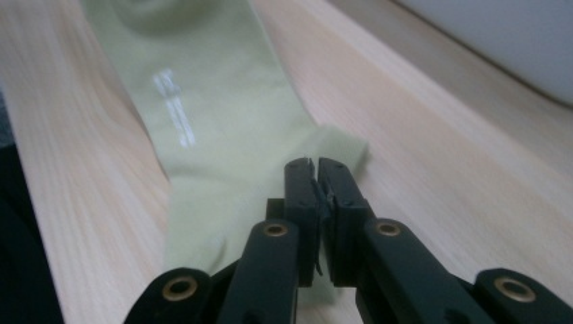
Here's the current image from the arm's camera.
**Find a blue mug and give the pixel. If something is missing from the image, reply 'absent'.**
absent

**Compute the depth of the sock at (203, 101) in camera coordinates. Give it in centimeters. No need to be exact. Just the number. If something is missing from the image, reply 'absent'.**
16

**what is distance of the point at (112, 95) to the camera
Give it in centimeters. No need to be exact. Just the number.**
17

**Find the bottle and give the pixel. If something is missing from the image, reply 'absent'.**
absent

